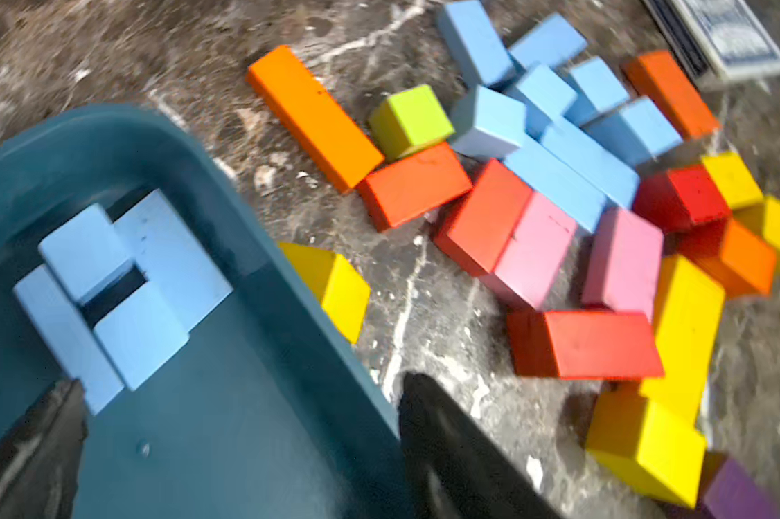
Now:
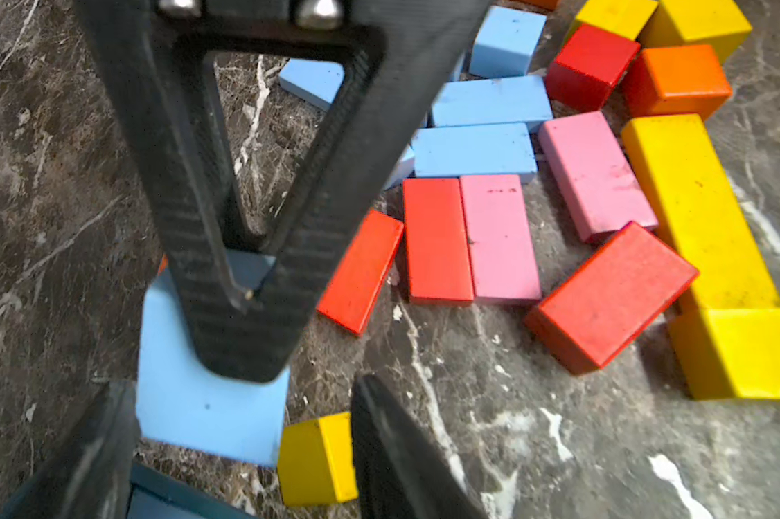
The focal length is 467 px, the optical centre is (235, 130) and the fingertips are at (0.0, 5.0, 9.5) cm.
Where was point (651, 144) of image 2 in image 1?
[680, 281]
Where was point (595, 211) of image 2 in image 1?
[612, 290]
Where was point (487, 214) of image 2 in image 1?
[537, 230]
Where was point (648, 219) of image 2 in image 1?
[648, 322]
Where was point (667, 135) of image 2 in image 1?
[696, 284]
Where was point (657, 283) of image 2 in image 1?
[632, 359]
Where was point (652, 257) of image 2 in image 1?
[642, 342]
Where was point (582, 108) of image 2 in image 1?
[653, 221]
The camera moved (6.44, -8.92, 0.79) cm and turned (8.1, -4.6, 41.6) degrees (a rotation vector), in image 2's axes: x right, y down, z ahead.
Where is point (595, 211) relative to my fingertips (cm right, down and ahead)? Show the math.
Match in image 1: (612, 290)
Lens distortion: small
Corrected for the turn = (612, 290) rotated by (-8.1, 4.6, -41.6) degrees = (719, 36)
Disparity in y = 36 - 211 = -175 px
Pixels from centre = 36 - 130 = -94 px
Depth = (focal length * move down - pixels from centre * move ahead) / disparity = (467 * (-8.92) - (-94) * 0.79) / (-175) = (-4165.64 - (-74.26)) / (-175) = -4091.38 / (-175) = 23.4 cm
Right of the camera ~ 18.1 cm
Down from the camera ~ 3.8 cm
Offset = (right, down, depth) - fingertips = (18.1, 3.8, 23.4) - (0.0, 5.0, 9.5) = (18.1, -1.2, 13.9) cm
Between the fingers? no
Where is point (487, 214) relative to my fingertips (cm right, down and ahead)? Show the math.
Match in image 1: (537, 230)
Lens distortion: small
Corrected for the turn = (537, 230) rotated by (-8.1, 4.6, -41.6) degrees = (605, 44)
Disparity in y = 44 - 214 = -170 px
Pixels from centre = 44 - 130 = -86 px
Depth = (focal length * move down - pixels from centre * move ahead) / disparity = (467 * (-8.92) - (-86) * 0.79) / (-170) = (-4165.64 - (-67.94)) / (-170) = -4097.7 / (-170) = 24.1 cm
Right of the camera ~ 13.0 cm
Down from the camera ~ 4.1 cm
Offset = (right, down, depth) - fingertips = (13.0, 4.1, 24.1) - (0.0, 5.0, 9.5) = (13.0, -0.9, 14.6) cm
Between the fingers? no
